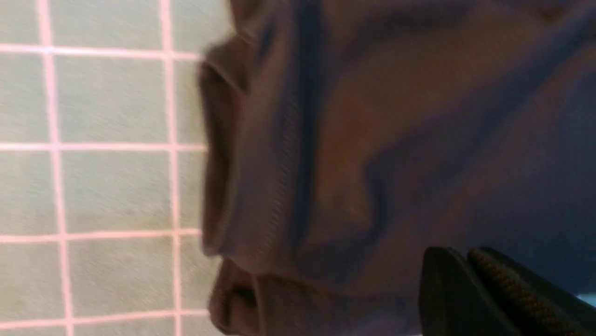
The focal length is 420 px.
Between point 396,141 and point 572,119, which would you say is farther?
point 572,119

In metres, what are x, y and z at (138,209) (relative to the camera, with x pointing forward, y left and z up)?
(0.198, 0.076, -0.017)

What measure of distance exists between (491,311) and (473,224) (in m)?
0.15

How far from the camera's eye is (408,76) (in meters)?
0.20

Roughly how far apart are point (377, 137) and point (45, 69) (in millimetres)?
149

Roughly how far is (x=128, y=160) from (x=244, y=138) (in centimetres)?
5.5

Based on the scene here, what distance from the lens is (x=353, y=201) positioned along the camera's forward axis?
203 mm

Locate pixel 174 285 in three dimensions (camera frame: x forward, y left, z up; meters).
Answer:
(0.207, 0.061, -0.055)

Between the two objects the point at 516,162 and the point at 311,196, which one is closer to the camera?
the point at 311,196

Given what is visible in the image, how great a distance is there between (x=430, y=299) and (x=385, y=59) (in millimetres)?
129

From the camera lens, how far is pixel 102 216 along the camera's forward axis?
0.19 metres

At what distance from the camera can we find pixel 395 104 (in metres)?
0.20

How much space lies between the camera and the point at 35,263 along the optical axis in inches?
7.50

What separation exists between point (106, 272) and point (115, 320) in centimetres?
2.5

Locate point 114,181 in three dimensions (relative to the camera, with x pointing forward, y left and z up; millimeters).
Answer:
(193, 85, -4)

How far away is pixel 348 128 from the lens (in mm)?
201

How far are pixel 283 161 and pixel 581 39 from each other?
17.3 cm

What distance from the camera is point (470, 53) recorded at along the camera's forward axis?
210mm

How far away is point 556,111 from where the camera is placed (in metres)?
0.23

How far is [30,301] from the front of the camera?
0.19 metres
